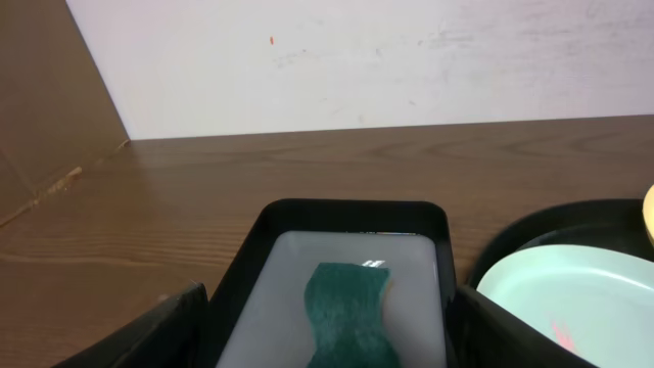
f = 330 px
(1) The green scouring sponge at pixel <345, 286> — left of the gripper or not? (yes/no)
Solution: no
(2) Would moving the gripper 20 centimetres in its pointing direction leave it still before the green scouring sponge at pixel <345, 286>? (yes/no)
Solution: no
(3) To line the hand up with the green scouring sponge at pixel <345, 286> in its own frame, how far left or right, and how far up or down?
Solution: right: 1.4 centimetres, then down: 11.7 centimetres
